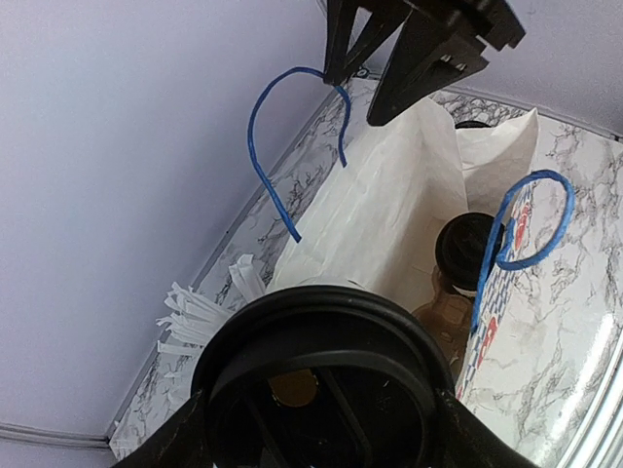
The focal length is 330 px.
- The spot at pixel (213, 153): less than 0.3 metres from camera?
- No.
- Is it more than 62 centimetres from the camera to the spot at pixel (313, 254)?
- No.
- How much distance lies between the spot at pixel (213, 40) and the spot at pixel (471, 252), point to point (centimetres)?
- Somewhere around 55.3 centimetres.
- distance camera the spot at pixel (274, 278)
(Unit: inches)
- Depth: 9.9 inches.
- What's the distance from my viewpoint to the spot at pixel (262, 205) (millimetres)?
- Somewhere near 686 millimetres.
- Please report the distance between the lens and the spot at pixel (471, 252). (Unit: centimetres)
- The camera is 32.3 centimetres from the spot at pixel (471, 252).
